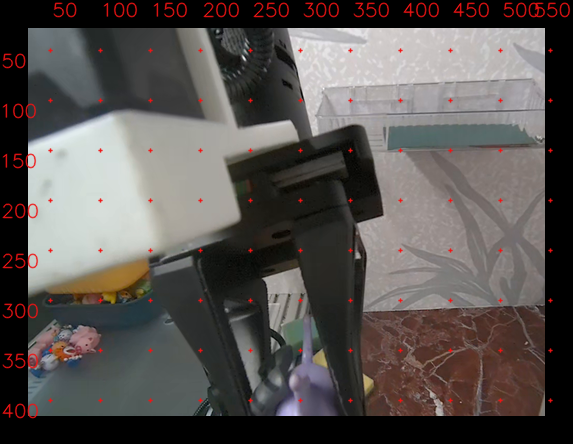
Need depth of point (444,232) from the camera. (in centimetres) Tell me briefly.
I'd estimate 68.3 cm.
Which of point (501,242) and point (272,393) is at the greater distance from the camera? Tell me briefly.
Point (501,242) is the more distant one.
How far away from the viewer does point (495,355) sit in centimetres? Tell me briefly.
55.1 cm from the camera.
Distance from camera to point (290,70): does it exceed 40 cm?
Nope.
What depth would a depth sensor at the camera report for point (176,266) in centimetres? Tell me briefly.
Point (176,266) sits about 13.2 cm away.
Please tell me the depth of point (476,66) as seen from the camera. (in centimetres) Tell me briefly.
Close to 55.5 cm.
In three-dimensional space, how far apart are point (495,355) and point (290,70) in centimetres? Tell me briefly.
Approximately 59.7 cm.
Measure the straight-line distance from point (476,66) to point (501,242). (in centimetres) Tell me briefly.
They're about 32.9 cm apart.
